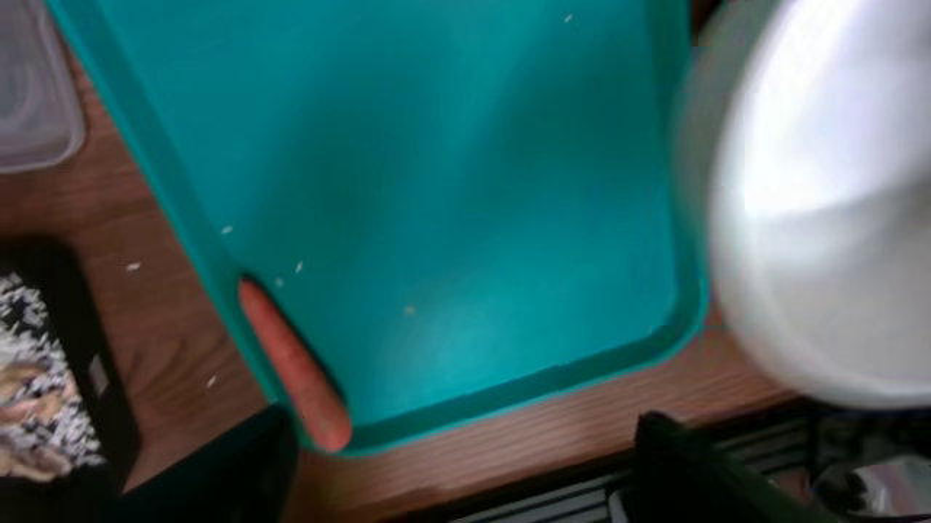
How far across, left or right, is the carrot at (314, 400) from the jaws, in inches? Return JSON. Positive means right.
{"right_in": -3.8}
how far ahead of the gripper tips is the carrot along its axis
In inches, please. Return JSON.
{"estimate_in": 6.3}
